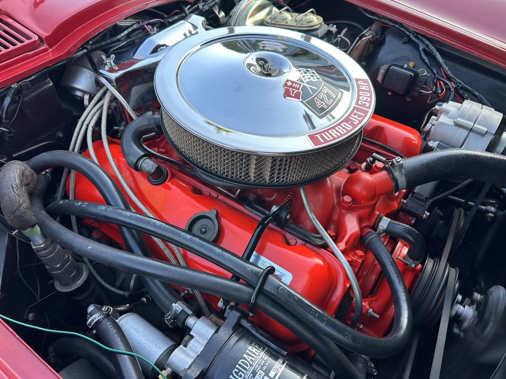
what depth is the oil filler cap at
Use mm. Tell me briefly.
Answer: Estimated at 929 mm.
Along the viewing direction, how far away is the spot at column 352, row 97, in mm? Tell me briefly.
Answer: I'd estimate 907 mm.
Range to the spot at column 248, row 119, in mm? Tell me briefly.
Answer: The camera is 834 mm from the spot at column 248, row 119.
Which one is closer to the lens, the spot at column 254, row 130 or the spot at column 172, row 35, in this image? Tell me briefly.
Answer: That would be the spot at column 254, row 130.
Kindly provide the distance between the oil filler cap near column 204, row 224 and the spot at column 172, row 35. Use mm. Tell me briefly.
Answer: I'd say 464 mm.
